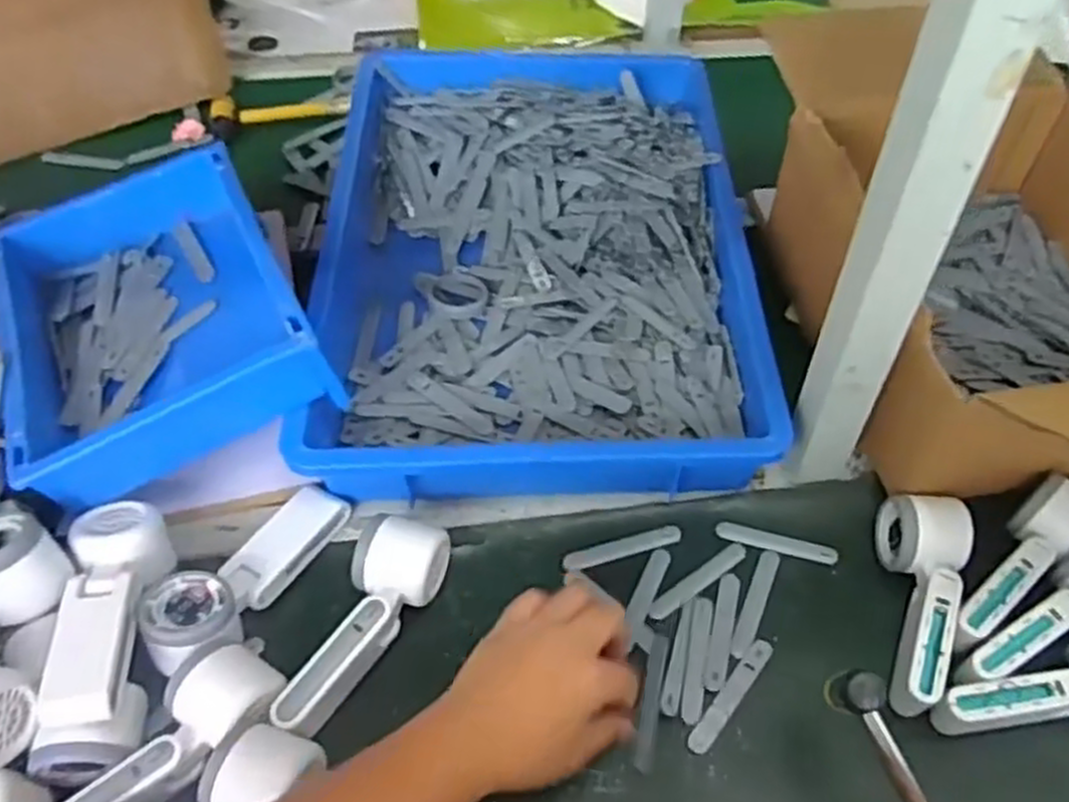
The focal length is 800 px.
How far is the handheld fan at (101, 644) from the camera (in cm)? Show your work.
Edges: (132, 501), (76, 789)
Real size ≈ 19.7 cm
Apparent size = √((132 - 76)² + (789 - 501)²) = 293 px
Depth = focal length × real size / apparent size = 800 × 19.7 / 293 = 53.8 cm
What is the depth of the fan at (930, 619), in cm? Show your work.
Edges: (923, 496), (923, 714)
Real size ≈ 15.9 cm
Apparent size = 714 - 496 = 218 px
Depth = focal length × real size / apparent size = 800 × 15.9 / 218 = 58.3 cm
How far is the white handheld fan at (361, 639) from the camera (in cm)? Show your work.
Edges: (419, 521), (304, 738)
Real size ≈ 17.1 cm
Apparent size = √((419 - 304)² + (738 - 521)²) = 246 px
Depth = focal length × real size / apparent size = 800 × 17.1 / 246 = 55.6 cm
